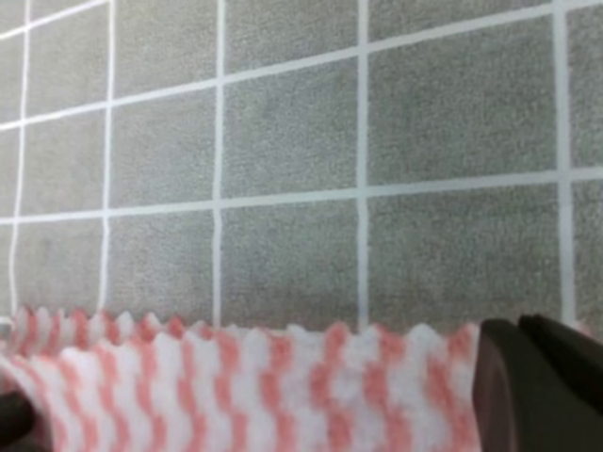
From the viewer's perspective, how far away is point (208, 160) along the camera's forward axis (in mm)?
177

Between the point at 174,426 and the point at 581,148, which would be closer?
the point at 581,148

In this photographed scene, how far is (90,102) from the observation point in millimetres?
205

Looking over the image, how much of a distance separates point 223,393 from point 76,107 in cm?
11.7

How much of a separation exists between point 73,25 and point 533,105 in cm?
16.5

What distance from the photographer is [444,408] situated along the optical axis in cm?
13.1

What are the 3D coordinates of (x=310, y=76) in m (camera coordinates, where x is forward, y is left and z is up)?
(0.162, -0.006, 0.047)

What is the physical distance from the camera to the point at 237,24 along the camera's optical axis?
0.18 m

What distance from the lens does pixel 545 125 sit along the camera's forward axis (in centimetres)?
13.1

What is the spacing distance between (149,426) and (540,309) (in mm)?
118

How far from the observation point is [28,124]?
221mm

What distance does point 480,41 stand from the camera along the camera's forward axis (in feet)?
0.46

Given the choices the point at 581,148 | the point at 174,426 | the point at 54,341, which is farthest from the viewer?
the point at 54,341

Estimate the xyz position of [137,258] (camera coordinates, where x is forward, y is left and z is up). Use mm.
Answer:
(189, 51, -5)

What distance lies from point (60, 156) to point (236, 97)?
78 mm

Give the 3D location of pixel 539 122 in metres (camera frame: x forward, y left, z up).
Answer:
(0.131, -0.056, 0.027)

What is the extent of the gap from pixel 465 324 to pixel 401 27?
78 mm

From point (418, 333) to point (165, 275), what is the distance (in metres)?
0.09

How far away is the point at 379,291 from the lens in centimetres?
14.7

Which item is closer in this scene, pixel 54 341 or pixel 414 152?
pixel 414 152

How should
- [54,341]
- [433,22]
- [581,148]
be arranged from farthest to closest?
[54,341], [433,22], [581,148]

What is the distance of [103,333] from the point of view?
19.1 cm

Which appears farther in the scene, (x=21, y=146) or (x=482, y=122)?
(x=21, y=146)
